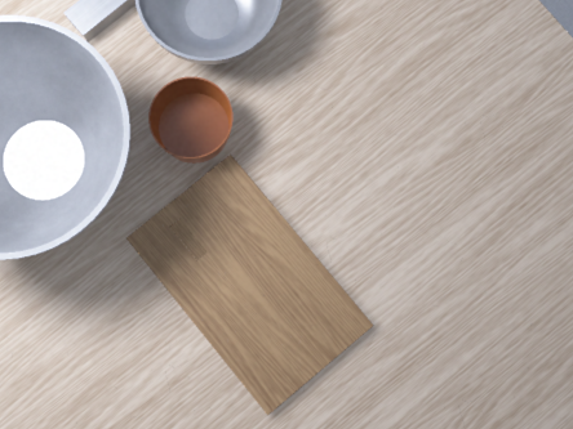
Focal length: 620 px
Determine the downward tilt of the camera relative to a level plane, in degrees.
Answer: 82°
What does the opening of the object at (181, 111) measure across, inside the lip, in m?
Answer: 0.077 m
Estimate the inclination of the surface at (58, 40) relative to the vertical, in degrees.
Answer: 14°
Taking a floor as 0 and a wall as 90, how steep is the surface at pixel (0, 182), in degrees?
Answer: 44°
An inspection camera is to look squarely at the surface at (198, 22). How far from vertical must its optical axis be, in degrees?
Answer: 0°
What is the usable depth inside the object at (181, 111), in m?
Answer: 0.035 m
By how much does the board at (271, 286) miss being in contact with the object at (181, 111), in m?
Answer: 0.008 m
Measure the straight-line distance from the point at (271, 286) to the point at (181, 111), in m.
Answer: 0.196 m
